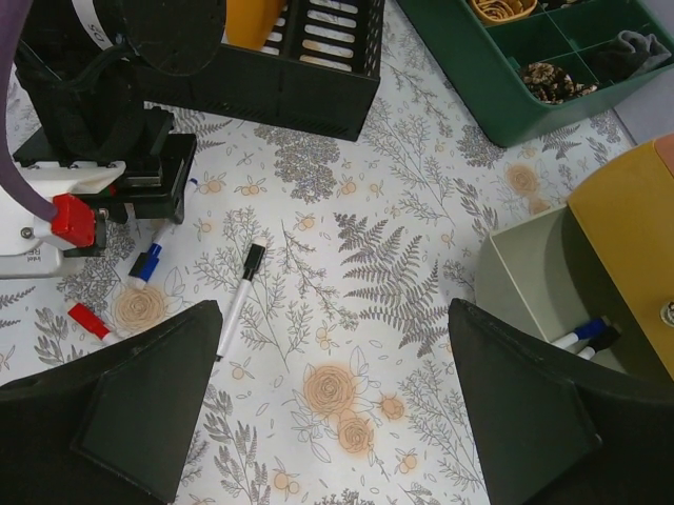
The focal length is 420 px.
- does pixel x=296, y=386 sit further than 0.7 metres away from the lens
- No
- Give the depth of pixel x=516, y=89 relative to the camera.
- 0.402 metres
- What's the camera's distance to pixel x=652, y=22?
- 0.476 metres
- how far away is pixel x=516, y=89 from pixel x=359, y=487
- 0.389 metres
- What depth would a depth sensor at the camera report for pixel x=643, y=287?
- 0.301 metres
